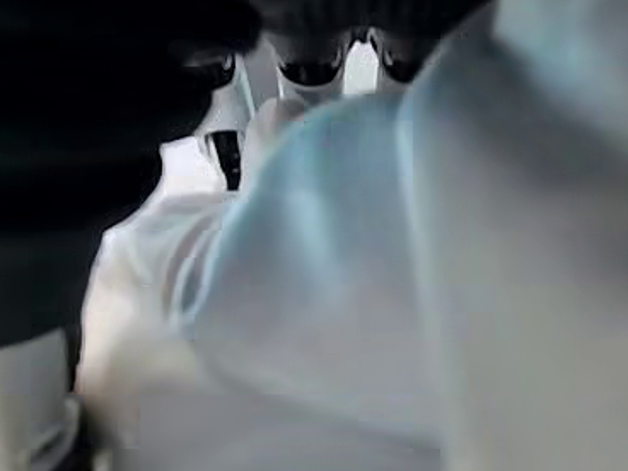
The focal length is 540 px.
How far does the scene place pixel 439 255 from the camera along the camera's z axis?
95mm

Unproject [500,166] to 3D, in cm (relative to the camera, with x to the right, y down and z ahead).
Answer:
(3.2, -1.2, 9.2)

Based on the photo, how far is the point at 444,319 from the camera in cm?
9.4

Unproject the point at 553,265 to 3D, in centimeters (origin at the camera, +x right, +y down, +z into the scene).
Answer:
(3.9, 0.5, 8.6)

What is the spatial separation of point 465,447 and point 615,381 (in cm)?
2.6

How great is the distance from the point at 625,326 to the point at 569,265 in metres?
0.013

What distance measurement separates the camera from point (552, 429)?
0.083 m

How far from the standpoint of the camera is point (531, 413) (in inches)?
3.32

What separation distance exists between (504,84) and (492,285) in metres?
0.035

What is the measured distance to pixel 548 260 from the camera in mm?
87

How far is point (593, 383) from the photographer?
0.082m

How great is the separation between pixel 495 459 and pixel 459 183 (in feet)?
0.155

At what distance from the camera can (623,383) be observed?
0.080 metres

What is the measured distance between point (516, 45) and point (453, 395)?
61 mm

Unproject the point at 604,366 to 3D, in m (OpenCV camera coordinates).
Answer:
(0.046, 0.020, 0.082)

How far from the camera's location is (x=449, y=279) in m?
0.094

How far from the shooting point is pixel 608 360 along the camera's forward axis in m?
0.082
